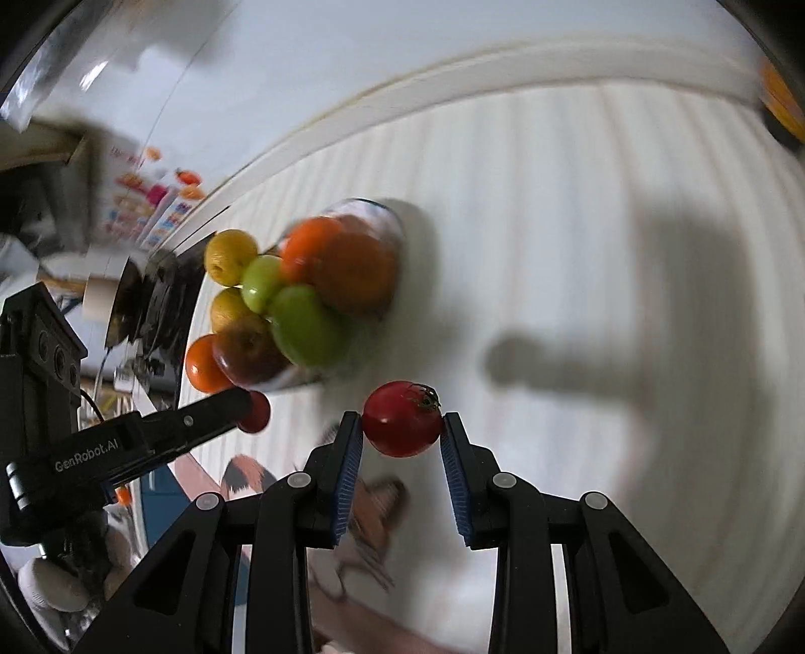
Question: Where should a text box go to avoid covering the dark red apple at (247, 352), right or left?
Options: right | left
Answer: right

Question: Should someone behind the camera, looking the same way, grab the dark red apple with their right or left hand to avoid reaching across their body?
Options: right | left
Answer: left

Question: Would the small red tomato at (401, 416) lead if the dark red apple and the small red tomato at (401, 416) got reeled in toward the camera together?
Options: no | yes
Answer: yes

